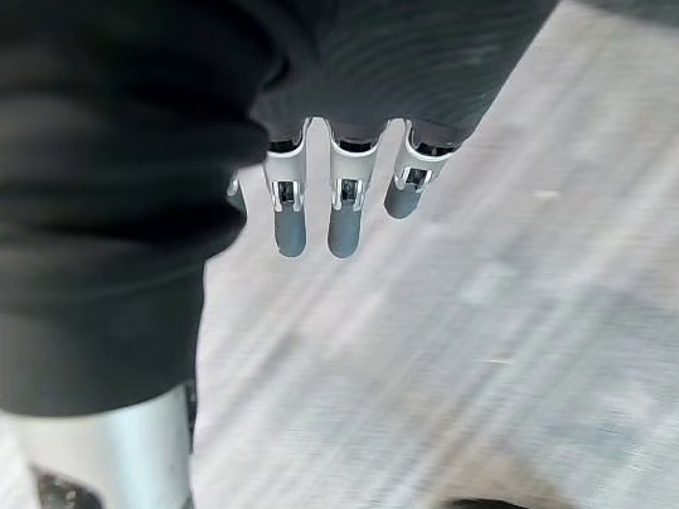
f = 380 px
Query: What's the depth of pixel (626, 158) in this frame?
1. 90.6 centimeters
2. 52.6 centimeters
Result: 2. 52.6 centimeters
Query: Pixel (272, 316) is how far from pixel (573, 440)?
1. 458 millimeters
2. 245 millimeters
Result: 1. 458 millimeters
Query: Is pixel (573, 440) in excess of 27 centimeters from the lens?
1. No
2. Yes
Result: 2. Yes
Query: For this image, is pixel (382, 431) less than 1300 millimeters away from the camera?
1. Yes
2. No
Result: 1. Yes
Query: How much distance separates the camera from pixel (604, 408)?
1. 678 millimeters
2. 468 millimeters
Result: 2. 468 millimeters
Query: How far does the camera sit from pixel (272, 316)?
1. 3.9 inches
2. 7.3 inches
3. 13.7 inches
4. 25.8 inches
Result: 4. 25.8 inches
